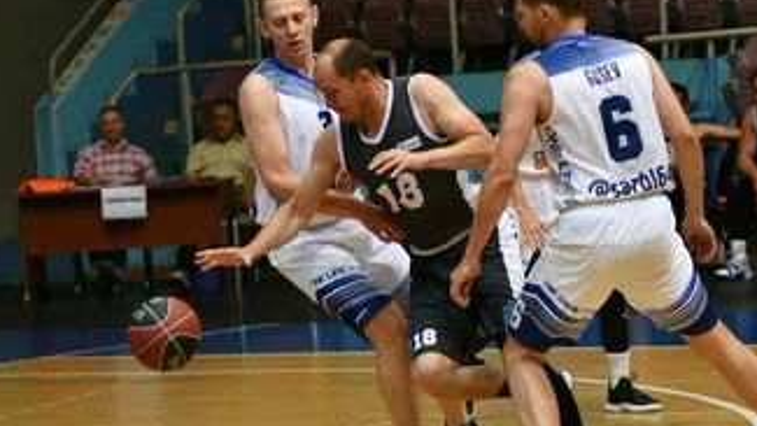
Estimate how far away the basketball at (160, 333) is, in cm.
871.9
